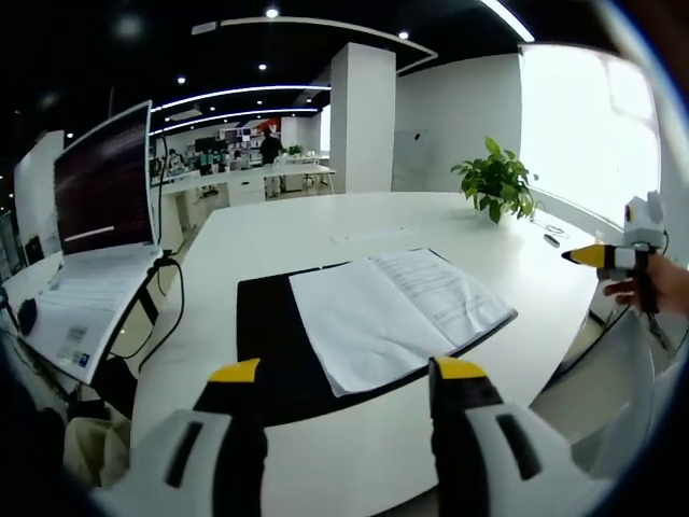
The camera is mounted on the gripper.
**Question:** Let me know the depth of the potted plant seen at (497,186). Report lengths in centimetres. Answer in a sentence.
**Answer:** Relative to the camera, the potted plant seen at (497,186) sits at a depth of 75.4 cm.

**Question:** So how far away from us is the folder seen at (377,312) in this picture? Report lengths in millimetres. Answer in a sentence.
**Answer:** The z-distance from the camera to the folder seen at (377,312) is 366 mm.

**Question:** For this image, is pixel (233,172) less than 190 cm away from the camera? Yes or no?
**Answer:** no

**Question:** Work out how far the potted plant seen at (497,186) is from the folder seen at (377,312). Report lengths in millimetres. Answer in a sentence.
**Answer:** The potted plant seen at (497,186) and the folder seen at (377,312) sit about 794 mm from each other.

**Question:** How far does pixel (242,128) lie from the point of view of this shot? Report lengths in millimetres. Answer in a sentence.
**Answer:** Relative to the camera, pixel (242,128) sits at a depth of 4101 mm.

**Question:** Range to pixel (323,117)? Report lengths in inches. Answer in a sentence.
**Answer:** From the viewpoint of this photo, pixel (323,117) is 229.9 in away.

